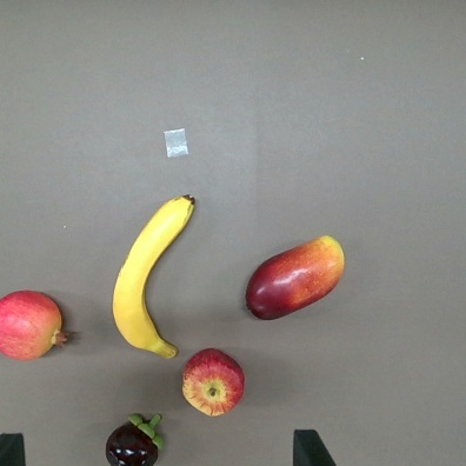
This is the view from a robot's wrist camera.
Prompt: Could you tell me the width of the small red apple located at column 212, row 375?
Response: 7.0 cm

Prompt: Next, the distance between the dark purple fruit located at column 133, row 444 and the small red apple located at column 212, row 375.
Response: 12.5 cm

